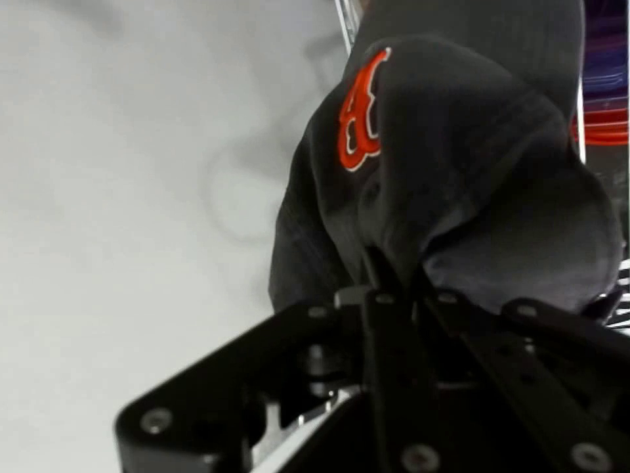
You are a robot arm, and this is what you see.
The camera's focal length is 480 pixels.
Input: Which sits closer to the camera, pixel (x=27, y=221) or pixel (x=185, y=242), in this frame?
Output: pixel (x=27, y=221)
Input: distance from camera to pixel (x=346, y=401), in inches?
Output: 3.7
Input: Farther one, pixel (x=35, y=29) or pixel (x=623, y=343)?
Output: pixel (x=35, y=29)
